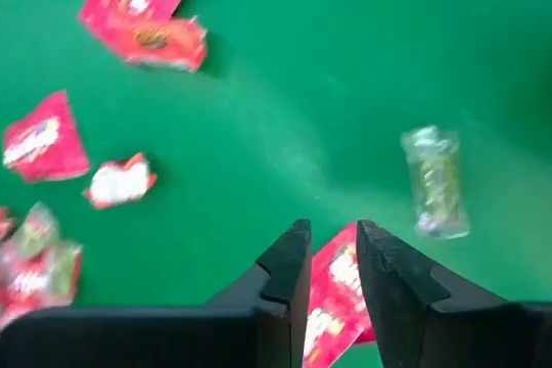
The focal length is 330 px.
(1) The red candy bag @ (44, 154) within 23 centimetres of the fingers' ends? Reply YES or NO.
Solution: NO
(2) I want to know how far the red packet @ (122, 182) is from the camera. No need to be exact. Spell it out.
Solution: twenty-six centimetres
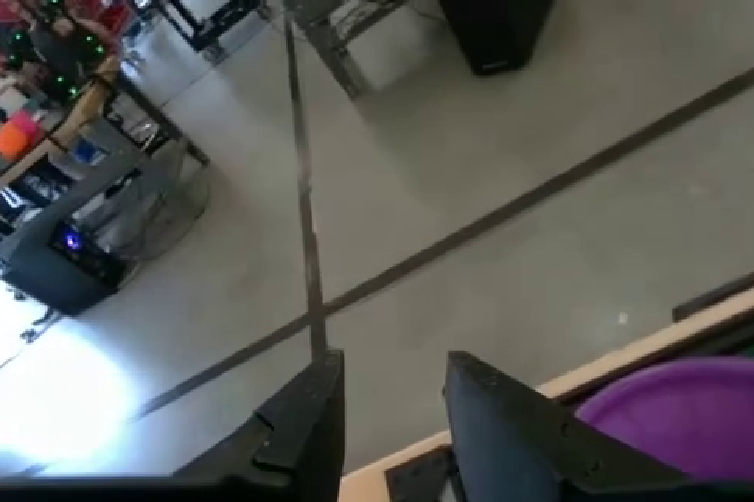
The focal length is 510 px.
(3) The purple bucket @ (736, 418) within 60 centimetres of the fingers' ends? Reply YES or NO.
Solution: YES
